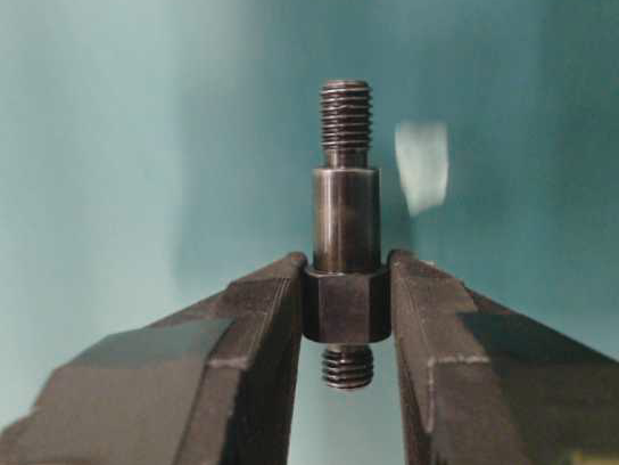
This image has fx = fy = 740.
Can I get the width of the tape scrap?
It measures about 1.2 cm.
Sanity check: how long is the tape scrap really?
Approximately 2.1 cm.
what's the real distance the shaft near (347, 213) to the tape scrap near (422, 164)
Around 3.3 cm.
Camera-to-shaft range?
15.4 cm or so.
